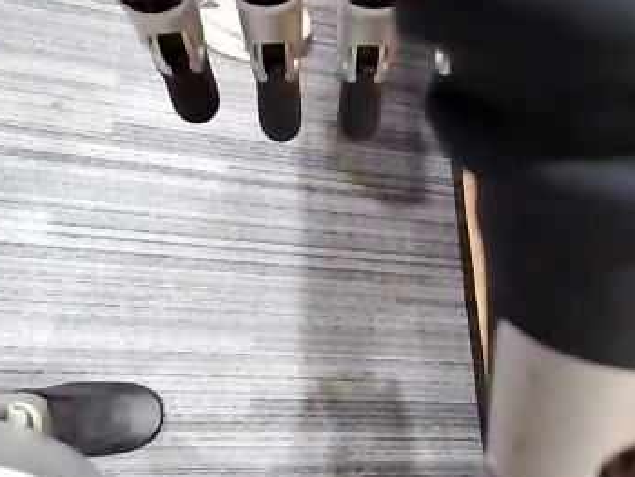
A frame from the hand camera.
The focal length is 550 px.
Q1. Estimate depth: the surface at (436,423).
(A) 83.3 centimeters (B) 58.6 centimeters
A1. B

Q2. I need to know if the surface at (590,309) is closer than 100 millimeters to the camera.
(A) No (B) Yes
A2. B

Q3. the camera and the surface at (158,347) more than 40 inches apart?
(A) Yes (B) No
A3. B

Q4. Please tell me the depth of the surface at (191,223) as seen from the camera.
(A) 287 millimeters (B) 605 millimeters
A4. B

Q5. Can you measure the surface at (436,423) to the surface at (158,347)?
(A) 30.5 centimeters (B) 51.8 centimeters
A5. A

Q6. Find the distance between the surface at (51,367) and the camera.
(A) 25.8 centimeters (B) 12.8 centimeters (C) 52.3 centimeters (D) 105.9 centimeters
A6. C

